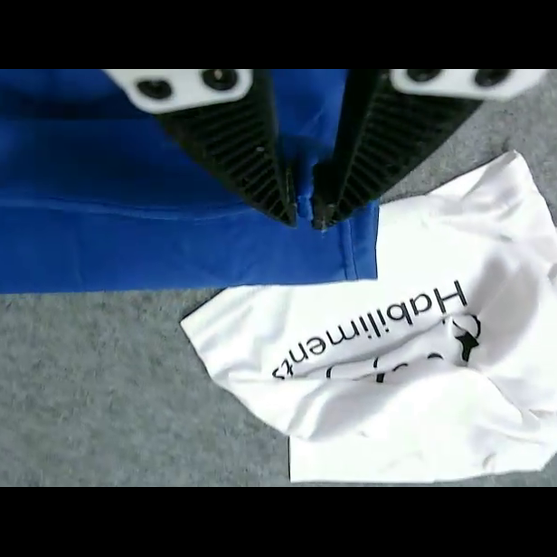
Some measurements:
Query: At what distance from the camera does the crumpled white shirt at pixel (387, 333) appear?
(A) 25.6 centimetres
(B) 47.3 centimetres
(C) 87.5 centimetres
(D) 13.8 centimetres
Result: A
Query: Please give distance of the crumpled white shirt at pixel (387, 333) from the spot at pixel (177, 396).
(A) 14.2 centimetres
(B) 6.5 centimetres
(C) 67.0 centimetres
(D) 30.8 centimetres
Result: A
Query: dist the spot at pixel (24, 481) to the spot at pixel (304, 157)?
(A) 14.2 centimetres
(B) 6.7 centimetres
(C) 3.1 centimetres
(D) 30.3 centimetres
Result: D
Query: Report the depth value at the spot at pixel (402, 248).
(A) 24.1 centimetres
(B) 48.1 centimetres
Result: A
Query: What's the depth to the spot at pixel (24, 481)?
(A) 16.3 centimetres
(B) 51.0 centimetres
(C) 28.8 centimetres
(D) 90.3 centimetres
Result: C
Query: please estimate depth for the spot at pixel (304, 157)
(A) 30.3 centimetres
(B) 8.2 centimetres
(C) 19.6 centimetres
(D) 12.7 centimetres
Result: D
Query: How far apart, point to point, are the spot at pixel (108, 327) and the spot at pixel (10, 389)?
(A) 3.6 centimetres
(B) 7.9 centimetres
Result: B
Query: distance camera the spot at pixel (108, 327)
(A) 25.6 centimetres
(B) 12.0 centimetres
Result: A
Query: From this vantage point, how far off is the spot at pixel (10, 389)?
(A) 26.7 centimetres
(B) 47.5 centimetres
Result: A
